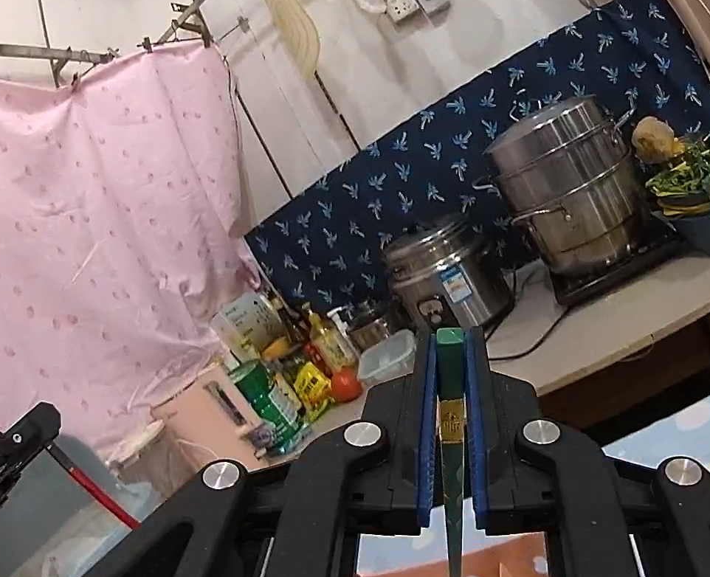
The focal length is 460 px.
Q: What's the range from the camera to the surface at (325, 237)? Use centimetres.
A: about 137.9 cm
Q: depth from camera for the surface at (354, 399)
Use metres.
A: about 1.094 m
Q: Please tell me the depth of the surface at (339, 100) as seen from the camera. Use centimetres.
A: about 132.9 cm
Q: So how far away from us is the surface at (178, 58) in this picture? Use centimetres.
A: about 125.2 cm
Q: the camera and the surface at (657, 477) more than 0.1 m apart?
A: no
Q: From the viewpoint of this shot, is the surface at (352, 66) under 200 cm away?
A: yes
